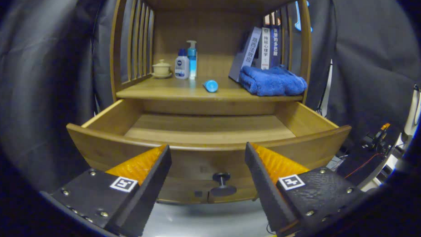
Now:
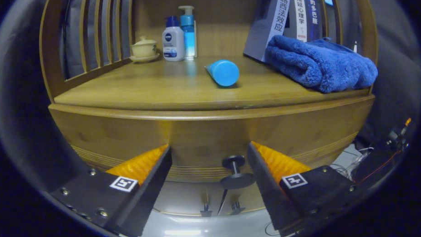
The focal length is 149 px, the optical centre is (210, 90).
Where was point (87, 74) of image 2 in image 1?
[130, 82]
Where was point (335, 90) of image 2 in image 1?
[265, 95]
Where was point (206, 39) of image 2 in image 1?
[203, 65]
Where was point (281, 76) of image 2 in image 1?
[243, 89]
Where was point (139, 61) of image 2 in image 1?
[157, 77]
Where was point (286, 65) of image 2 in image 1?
[245, 83]
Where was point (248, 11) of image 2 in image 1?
[234, 45]
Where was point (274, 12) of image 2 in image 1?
[247, 48]
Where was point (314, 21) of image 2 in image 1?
[275, 54]
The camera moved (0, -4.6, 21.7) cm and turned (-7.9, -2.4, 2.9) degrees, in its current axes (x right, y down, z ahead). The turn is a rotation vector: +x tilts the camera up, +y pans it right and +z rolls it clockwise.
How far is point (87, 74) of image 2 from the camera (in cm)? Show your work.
Same point in image 1: (130, 82)
Lens distortion: too large to triangulate
Depth ~ 22.4 cm
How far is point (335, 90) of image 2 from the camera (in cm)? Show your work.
Same point in image 1: (265, 95)
Lens distortion: too large to triangulate
Depth ~ 14.1 cm
